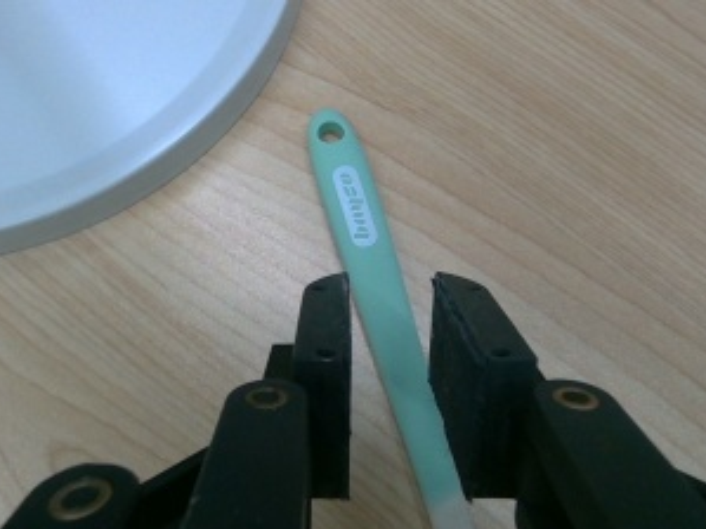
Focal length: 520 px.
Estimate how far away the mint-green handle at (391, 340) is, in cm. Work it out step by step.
Actual span ≈ 1.3 cm
Edges: (369, 348), (416, 333)
Span in pixels = √((416 - 369)² + (348 - 333)²) = 49 px
Distance = focal length × actual span / span in pixels = 520 × 1.3 / 49 = 13.8 cm
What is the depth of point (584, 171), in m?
0.15
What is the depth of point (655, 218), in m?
0.15
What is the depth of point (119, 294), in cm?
14.0
